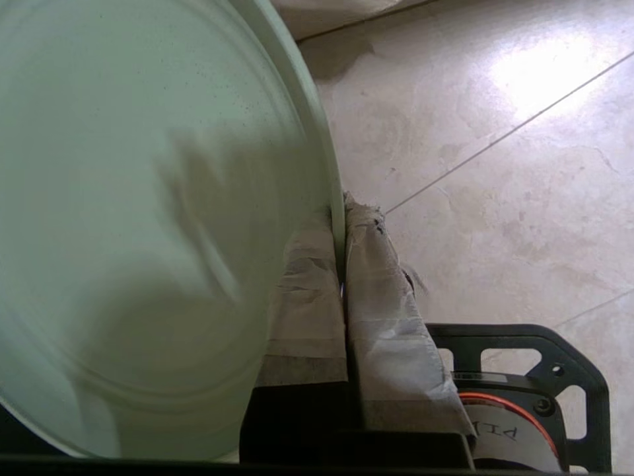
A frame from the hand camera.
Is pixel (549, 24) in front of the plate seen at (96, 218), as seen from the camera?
Nope.
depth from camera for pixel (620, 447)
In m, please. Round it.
It's about 0.75 m away.
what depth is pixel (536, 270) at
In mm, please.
Roughly 718 mm.
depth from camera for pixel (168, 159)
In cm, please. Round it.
Estimated at 16 cm.
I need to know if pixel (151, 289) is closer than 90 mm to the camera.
Nope.
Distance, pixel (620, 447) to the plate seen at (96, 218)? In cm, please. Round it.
Best guess: 92 cm.
